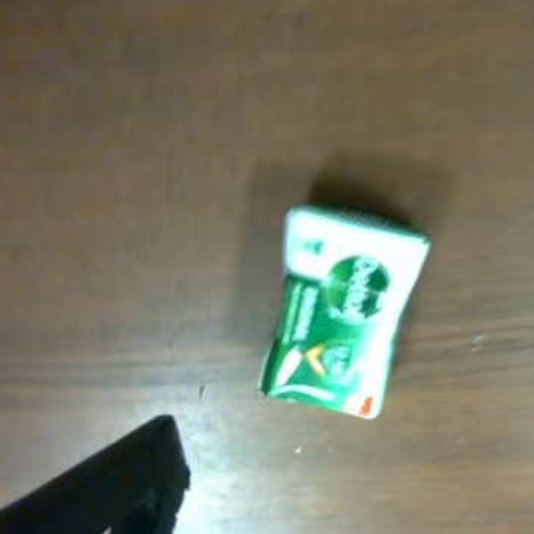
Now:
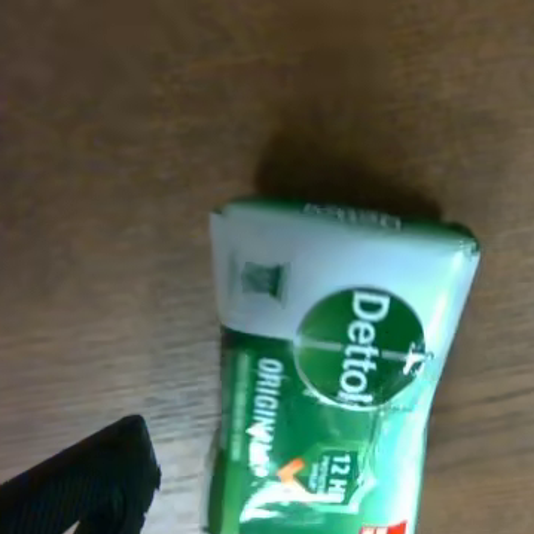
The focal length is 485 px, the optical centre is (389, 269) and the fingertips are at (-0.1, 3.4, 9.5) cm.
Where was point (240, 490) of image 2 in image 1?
[285, 362]
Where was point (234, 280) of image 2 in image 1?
[295, 246]
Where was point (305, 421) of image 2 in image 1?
[326, 325]
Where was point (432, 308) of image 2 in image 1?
[398, 270]
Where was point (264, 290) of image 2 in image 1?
[311, 253]
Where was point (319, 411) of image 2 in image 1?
[334, 320]
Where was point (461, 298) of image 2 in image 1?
[414, 267]
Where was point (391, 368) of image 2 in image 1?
[375, 299]
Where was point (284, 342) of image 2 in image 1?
[319, 280]
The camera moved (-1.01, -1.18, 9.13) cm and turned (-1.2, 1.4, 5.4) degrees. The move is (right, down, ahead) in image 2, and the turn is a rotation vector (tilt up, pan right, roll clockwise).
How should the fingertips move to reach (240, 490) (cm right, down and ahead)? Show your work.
Same point in image 1: (285, 362)
Lens distortion: small
Corrected for the turn = (285, 362) rotated by (1.2, -1.4, -5.4) degrees = (282, 362)
Shift in y = 362 − 490 = -128 px
Pixels from centre = 362 − 269 = 93 px
Depth = (focal length × move down − pixels from centre × move ahead) ÷ shift = (485 × (-1.18) − 93 × 9.13) ÷ (-128) = (-572.3 − 849.09) ÷ (-128) = -1421.39 ÷ (-128) = 11.1 cm
Right of the camera = (x − centre x) × depth ÷ focal length = (240 − 389) × 11.1 ÷ 485 = -3.4 cm
Down from the camera = (y − centre y) × depth ÷ focal length = (490 − 269) × 11.1 ÷ 485 = 5.1 cm
From the fingertips = (right, down, depth) − fingertips = (-3.4, 5.1, 11.1) − (-0.1, 3.4, 9.5) = (-3.3, 1.7, 1.6) cm
Between the fingers? no
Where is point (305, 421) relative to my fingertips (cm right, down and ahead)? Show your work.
Same point in image 1: (326, 325)
Lens distortion: small
Corrected for the turn = (326, 325) rotated by (1.2, -1.4, -5.4) degrees = (319, 321)
Shift in y = 321 − 421 = -100 px
Pixels from centre = 321 − 269 = 52 px
Depth = (focal length × move down − pixels from centre × move ahead) ÷ shift = (485 × (-1.18) − 52 × 9.13) ÷ (-100) = (-572.3 − 474.76) ÷ (-100) = -1047.06 ÷ (-100) = 10.5 cm
Right of the camera = (x − centre x) × depth ÷ focal length = (305 − 389) × 10.5 ÷ 485 = -1.8 cm
Down from the camera = (y − centre y) × depth ÷ focal length = (421 − 269) × 10.5 ÷ 485 = 3.3 cm
From the fingertips = (right, down, depth) − fingertips = (-1.8, 3.3, 10.5) − (-0.1, 3.4, 9.5) = (-1.7, -0.1, 1.0) cm
Between the fingers? maybe
